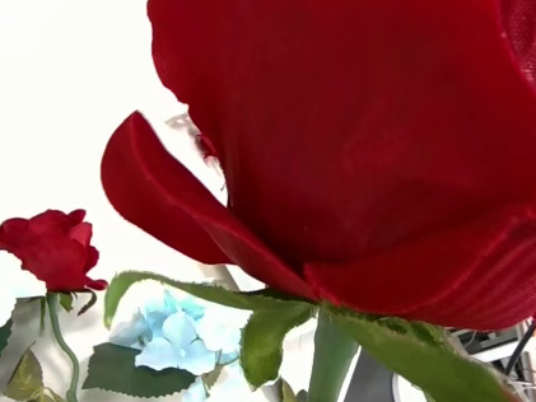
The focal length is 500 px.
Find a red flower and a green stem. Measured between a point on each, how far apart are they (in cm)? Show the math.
Red flower: pixel (56, 248), depth ≈ 36.6 cm
Green stem: pixel (50, 305), depth ≈ 39.3 cm
Difference in the image plane ≈ 5.3 cm
Depth difference = 39.3 − 36.6 = 2.7 cm
Total distance = √(difference in the image plane² + depth difference²) = √(5.3² + 2.7²) = 5.9 cm
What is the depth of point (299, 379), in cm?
67.6
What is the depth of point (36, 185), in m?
0.448
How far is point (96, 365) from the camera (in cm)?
38.6
